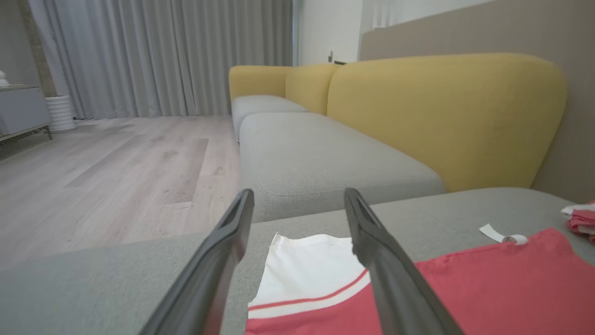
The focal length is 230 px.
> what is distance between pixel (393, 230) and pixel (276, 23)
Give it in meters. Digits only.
3.53
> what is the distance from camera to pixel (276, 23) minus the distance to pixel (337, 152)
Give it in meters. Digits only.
2.36
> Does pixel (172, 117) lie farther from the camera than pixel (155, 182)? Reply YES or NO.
YES
